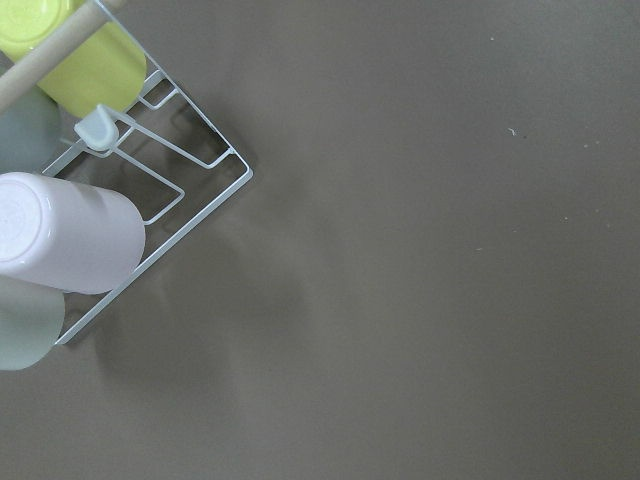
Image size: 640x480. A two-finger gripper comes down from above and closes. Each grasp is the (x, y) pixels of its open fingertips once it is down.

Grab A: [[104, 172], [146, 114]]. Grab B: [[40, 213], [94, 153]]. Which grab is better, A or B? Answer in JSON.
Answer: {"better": "A", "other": "finger_hits_object"}

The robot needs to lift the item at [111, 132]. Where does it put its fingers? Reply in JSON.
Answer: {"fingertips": [[83, 184], [154, 94]]}

